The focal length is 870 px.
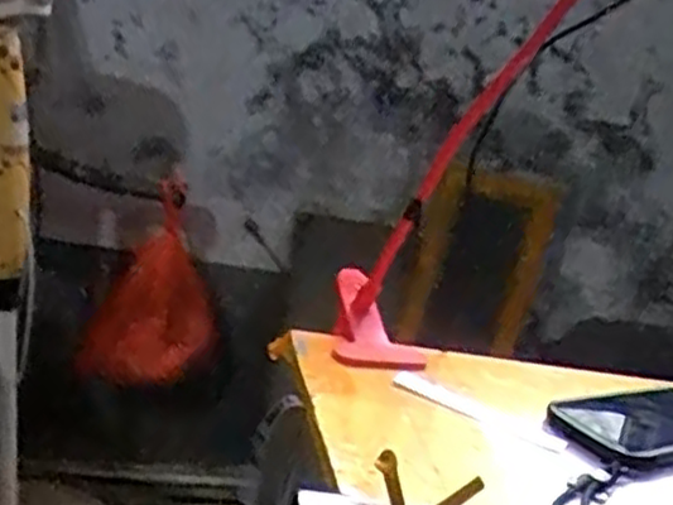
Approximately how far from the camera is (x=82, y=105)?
1517 mm

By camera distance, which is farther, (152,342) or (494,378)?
(152,342)

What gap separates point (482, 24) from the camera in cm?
165.7

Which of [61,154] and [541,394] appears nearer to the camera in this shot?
[541,394]

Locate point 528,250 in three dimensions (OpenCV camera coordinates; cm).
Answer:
(38.2, -0.4, 171.8)

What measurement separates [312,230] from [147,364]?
389mm

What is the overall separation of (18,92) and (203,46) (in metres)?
0.411

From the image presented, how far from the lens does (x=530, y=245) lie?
5.573 feet

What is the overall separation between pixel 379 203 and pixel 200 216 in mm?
356

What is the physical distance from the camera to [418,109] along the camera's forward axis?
164.9cm

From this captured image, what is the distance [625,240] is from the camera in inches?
60.31

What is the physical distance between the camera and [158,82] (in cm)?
153.9

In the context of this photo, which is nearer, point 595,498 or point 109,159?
point 595,498

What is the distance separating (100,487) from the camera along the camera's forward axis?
163.6 centimetres

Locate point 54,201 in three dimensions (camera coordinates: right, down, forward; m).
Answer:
(-0.486, -0.088, 1.514)

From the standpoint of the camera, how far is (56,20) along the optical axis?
1.466m

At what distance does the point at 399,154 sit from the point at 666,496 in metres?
1.209

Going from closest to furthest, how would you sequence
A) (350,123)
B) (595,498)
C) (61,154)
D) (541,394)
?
(595,498)
(541,394)
(61,154)
(350,123)

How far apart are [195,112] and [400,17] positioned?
0.415m

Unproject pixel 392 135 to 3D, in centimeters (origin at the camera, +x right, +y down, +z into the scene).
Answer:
(10.8, -22.6, 167.9)

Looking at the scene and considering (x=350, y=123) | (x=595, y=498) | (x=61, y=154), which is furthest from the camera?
(x=350, y=123)

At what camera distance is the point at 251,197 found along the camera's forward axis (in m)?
1.604

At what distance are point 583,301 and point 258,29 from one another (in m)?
0.850
